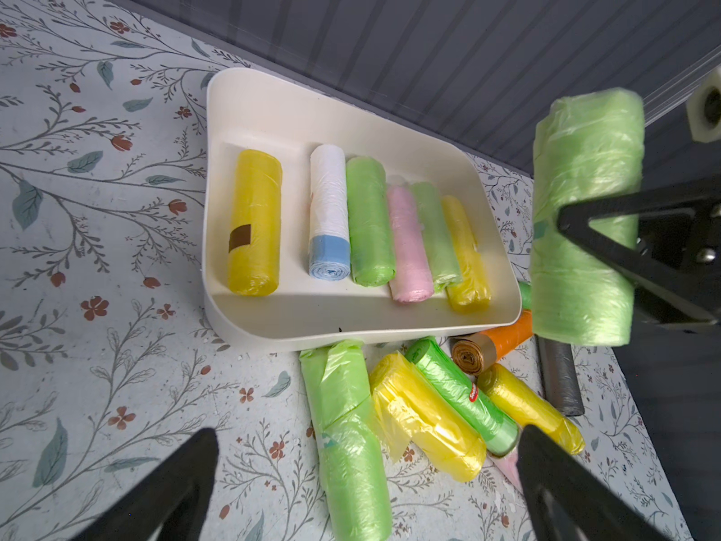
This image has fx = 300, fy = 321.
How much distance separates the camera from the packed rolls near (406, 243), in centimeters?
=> about 35.8 cm
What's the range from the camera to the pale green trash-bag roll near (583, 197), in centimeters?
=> about 16.8 cm
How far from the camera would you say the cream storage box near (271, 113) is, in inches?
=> about 13.5 in
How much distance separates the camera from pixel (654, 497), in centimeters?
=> about 48.7 cm
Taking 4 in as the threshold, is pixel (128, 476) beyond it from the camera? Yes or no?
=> yes
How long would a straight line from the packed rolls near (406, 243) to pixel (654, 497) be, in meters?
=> about 0.587 m
